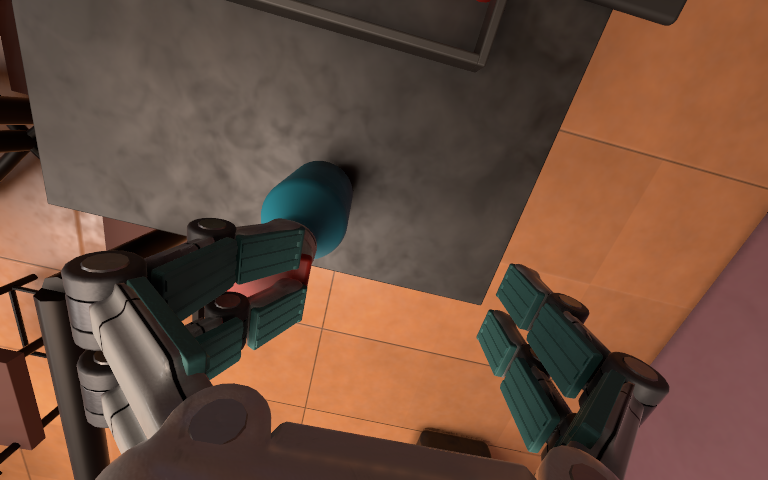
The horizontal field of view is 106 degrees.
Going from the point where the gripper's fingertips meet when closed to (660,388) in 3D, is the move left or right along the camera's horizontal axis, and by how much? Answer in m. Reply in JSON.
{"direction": "right", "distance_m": 0.075}

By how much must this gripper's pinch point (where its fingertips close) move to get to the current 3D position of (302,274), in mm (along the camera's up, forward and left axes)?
(4, -12, 38)

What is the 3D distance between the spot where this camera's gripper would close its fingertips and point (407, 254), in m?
0.185

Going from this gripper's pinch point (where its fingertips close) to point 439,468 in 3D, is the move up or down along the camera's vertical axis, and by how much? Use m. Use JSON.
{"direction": "down", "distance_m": 0.018}

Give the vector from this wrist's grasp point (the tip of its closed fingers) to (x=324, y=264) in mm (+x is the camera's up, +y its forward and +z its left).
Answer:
(-8, 191, 69)

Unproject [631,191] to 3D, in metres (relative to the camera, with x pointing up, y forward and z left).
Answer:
(0.188, 1.138, -0.957)

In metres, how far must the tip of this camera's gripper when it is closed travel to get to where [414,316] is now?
1.283

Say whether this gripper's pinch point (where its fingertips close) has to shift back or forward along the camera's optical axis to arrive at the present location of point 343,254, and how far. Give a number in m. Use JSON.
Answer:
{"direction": "forward", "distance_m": 0.185}

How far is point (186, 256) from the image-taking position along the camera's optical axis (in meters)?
0.083

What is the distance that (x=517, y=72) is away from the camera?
26.3 centimetres

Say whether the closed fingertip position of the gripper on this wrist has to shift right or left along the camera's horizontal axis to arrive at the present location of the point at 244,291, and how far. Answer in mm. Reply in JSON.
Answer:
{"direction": "left", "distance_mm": 66}

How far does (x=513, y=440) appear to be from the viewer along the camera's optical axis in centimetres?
166.7

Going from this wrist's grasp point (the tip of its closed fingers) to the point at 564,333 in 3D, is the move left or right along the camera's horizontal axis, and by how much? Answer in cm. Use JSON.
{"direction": "right", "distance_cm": 6.2}

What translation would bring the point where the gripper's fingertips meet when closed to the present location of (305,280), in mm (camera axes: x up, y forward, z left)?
(1, -10, 37)

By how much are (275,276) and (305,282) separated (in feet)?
0.045

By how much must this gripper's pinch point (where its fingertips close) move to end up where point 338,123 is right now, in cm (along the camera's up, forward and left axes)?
(13.2, 13.5, 4.4)

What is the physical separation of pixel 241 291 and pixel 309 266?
0.035 meters

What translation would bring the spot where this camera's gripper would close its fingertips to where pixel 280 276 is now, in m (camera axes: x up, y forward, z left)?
(0.003, -0.012, 0.048)

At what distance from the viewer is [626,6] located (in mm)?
237
